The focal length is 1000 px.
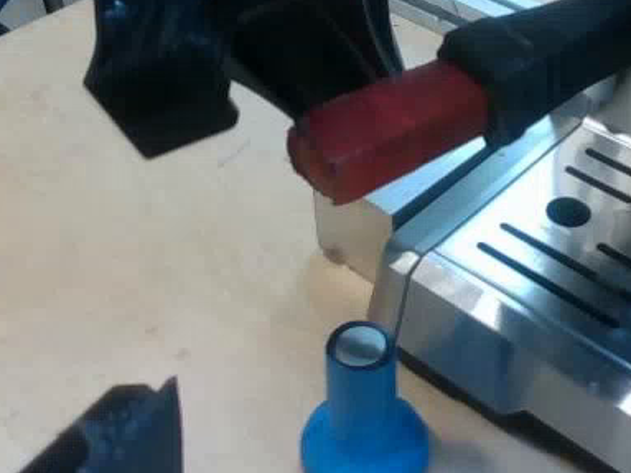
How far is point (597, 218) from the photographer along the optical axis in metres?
0.411

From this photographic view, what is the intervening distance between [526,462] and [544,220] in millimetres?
98

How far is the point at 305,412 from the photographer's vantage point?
0.420 meters

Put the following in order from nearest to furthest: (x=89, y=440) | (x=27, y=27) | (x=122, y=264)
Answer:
(x=89, y=440), (x=122, y=264), (x=27, y=27)

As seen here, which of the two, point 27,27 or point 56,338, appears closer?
point 56,338

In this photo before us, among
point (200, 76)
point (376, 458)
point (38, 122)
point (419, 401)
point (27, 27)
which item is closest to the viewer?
point (200, 76)

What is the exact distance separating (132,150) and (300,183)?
0.321 feet

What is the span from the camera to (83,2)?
67.7 centimetres

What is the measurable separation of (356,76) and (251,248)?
0.817 feet

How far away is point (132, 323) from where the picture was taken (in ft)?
1.522

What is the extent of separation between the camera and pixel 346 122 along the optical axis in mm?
241

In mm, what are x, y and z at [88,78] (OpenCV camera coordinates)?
(-41, -28, 184)

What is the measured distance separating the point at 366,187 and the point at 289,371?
8.23 inches

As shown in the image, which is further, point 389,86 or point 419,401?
point 419,401

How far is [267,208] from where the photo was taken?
1.691 feet

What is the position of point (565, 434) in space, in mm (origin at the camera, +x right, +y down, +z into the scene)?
(94, 74, 374)

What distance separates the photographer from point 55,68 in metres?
0.622

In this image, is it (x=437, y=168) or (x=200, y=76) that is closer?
(x=200, y=76)

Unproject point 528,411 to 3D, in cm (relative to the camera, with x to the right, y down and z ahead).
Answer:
(8.7, 7.2, 41.1)

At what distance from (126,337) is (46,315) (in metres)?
0.041

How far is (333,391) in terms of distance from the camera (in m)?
0.361

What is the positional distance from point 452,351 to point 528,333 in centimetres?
3.7

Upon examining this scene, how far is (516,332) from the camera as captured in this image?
37.5 centimetres
